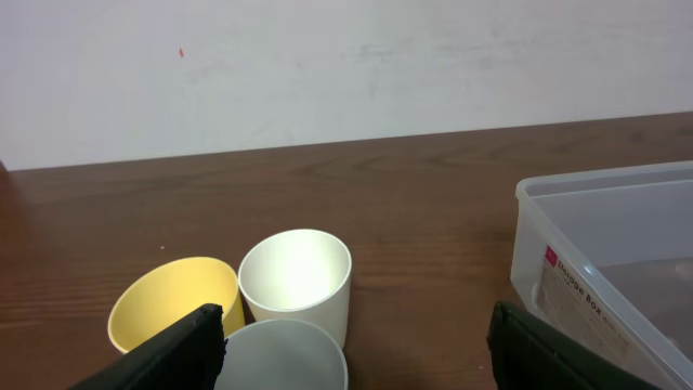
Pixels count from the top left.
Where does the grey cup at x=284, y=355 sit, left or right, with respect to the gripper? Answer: left
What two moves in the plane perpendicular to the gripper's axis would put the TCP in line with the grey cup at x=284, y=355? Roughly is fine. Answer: 4 cm to the left, 11 cm down
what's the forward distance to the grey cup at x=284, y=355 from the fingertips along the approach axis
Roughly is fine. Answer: about 8 cm
